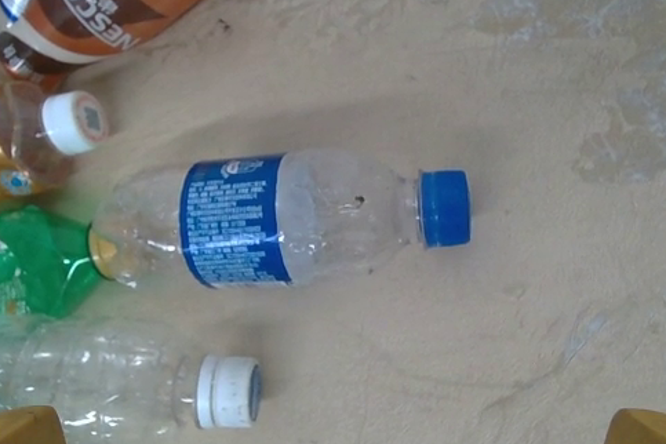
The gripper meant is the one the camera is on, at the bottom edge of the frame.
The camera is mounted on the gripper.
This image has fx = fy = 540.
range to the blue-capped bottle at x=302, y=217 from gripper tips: 12.0 cm
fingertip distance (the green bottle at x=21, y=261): 23.6 cm
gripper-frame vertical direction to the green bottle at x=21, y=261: down
